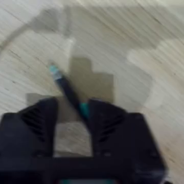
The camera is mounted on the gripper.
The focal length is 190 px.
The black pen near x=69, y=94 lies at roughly 19.8 centimeters from the camera.
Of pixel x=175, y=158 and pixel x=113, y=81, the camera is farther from pixel x=175, y=158.
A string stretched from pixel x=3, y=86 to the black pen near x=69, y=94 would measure 7.2 centimeters.
